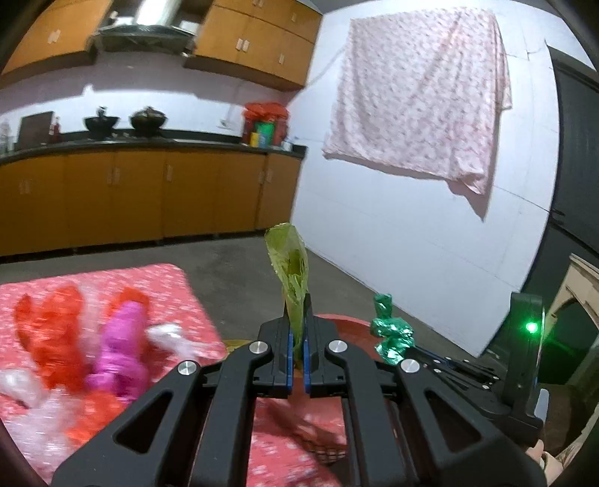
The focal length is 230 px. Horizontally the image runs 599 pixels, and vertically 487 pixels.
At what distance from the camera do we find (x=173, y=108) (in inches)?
60.34

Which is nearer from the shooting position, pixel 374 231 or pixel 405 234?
pixel 405 234

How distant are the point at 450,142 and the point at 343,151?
801 mm

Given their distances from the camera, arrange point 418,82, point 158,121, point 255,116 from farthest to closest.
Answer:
point 255,116, point 158,121, point 418,82

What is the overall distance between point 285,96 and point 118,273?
2.35 m

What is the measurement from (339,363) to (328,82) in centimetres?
212.3

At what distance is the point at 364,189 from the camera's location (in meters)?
1.51

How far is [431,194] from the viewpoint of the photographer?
1153 mm

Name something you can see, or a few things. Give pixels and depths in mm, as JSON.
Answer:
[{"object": "yellow-green plastic bag", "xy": [290, 262], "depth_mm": 102}, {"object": "hanging pink cloth", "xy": [419, 94], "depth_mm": 1051}]

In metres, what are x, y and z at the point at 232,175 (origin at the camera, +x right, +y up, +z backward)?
(-0.502, 0.505, -1.634)

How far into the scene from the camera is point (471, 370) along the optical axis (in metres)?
0.16

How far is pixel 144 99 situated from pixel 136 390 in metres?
2.11

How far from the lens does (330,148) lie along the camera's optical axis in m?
1.68

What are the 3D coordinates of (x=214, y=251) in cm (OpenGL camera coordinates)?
(-62.5, -5.7, -162.5)

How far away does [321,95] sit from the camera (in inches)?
67.49

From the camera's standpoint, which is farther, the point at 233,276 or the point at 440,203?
the point at 233,276

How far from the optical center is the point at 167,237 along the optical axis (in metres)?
1.50

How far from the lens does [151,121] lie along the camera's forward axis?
122.1 centimetres
